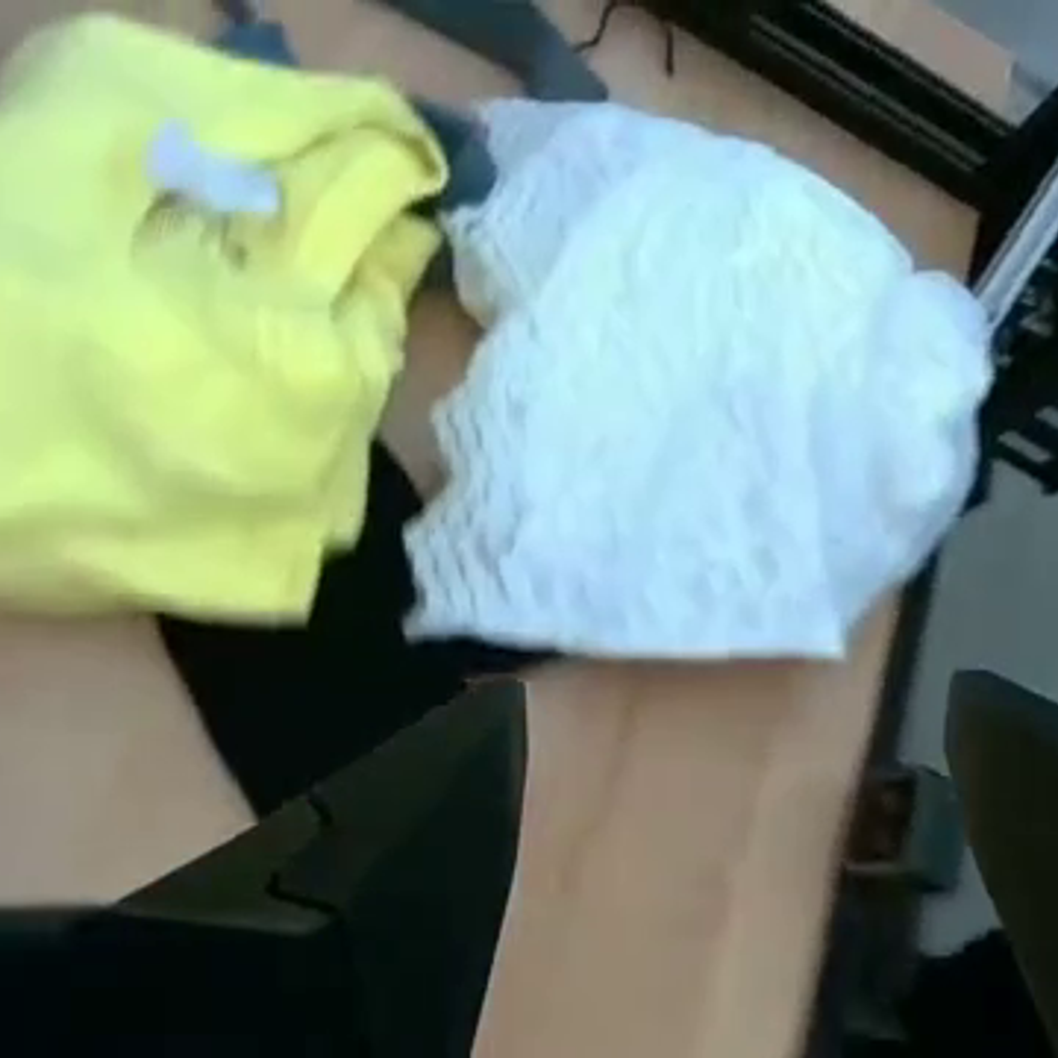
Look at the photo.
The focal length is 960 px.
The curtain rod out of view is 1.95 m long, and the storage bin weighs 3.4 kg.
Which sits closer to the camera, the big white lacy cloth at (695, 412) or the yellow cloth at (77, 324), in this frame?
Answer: The big white lacy cloth at (695, 412) and the yellow cloth at (77, 324) differ in depth, and the closer of them is the yellow cloth.
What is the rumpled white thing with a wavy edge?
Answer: It is a piece of white textured fabric, possibly a garment.
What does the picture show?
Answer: A blurry view past dark gripper jaws shows a yellow cloth item and a white textured one lying on a light wooden table, with some black material beneath them.
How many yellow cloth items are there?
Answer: There is one yellow cloth item.
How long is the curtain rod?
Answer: 1.95 m
